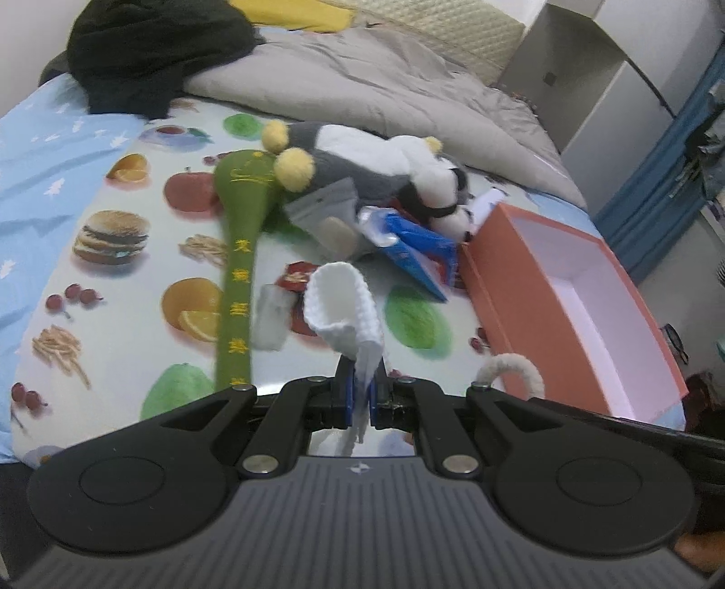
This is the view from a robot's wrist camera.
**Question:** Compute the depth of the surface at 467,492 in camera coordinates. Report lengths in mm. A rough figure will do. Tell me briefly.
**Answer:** 51 millimetres, roughly.

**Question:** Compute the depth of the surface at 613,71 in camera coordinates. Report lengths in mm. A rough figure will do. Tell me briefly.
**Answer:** 1262 millimetres, roughly.

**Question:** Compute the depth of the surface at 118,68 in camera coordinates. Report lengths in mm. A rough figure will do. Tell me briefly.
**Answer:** 406 millimetres, roughly.

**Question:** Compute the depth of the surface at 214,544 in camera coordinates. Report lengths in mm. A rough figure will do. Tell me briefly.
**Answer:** 37 millimetres, roughly.

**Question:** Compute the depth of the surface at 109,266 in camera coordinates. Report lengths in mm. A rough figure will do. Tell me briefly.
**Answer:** 289 millimetres, roughly.

